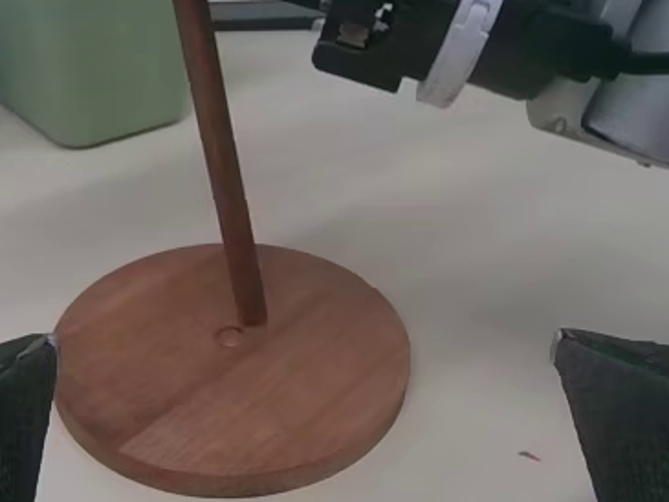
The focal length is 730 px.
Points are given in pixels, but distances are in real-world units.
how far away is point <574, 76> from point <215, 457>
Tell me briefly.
approx 14.9 cm
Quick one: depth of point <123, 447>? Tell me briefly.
22.0 cm, roughly.
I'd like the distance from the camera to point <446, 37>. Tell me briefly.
Around 20.3 cm.
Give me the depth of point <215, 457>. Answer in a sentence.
That's 22.1 cm.
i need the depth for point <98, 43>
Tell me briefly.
Somewhere near 40.7 cm.
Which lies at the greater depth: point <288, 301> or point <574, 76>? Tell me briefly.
Point <288, 301>.
